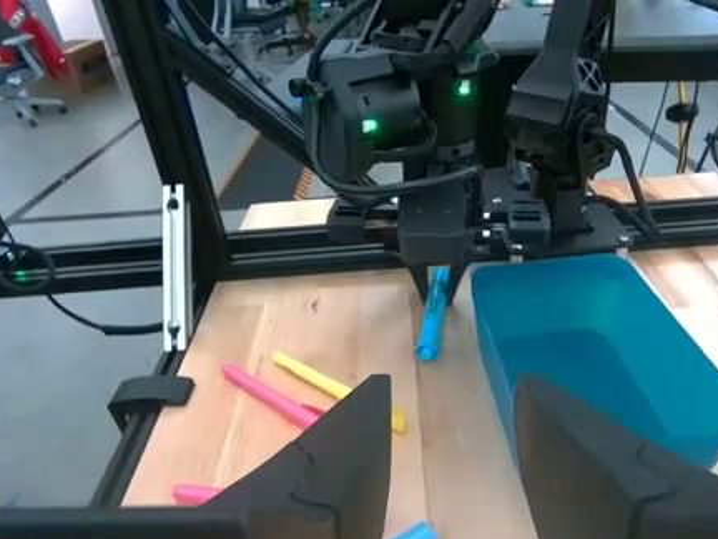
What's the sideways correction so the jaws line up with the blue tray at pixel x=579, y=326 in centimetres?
13.5 cm to the right
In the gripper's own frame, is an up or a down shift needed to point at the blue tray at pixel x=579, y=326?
down
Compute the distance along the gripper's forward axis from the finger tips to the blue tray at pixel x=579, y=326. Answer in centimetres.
around 32.5 cm
